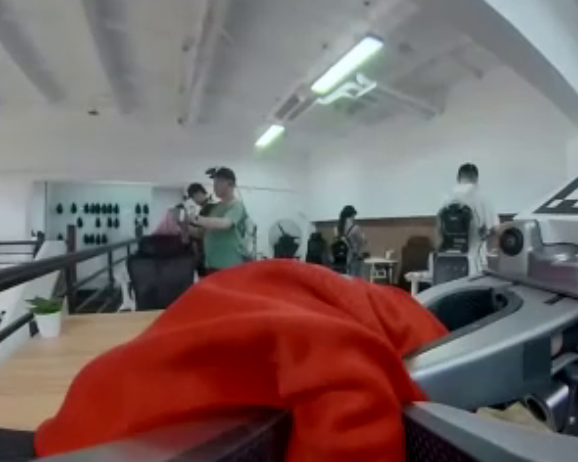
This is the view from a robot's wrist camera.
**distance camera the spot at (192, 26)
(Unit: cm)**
It's about 336.8 cm away.

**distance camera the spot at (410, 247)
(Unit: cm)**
It's about 395.3 cm away.

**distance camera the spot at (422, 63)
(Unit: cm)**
It's about 305.8 cm away.

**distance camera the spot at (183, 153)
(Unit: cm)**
It's about 613.5 cm away.

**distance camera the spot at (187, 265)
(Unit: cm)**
It's about 235.0 cm away.

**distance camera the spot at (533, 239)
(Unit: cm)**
It's about 14.4 cm away.

